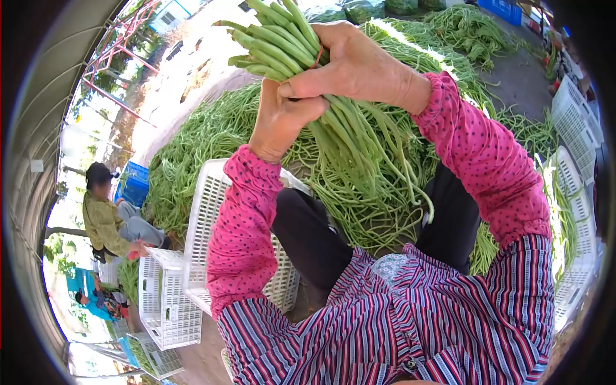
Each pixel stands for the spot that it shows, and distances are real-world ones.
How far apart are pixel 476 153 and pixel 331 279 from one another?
388mm

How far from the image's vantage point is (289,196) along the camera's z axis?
413mm

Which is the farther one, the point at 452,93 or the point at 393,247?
the point at 393,247

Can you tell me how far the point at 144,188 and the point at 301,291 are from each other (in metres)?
1.812

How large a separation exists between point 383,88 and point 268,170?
0.465ft

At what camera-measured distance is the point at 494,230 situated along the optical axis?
0.512 ft

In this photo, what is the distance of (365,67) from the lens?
4.81 inches

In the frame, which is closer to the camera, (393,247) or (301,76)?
(301,76)

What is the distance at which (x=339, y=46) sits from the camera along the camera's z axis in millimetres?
122

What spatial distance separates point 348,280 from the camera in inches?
17.26

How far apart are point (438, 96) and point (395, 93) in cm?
3.7

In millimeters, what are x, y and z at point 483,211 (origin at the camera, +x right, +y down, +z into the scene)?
(245, 25, 195)

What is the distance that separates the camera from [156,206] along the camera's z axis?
4.302 ft

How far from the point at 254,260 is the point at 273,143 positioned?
0.190 meters

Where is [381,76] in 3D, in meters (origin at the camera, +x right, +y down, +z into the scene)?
(0.055, -0.088, 0.123)

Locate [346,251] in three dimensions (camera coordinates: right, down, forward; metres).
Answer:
(0.091, 0.141, 0.466)

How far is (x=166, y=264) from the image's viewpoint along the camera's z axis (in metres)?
0.764

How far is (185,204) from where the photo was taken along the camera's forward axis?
3.606ft

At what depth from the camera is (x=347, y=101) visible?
0.184m

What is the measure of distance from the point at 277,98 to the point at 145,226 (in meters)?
1.303
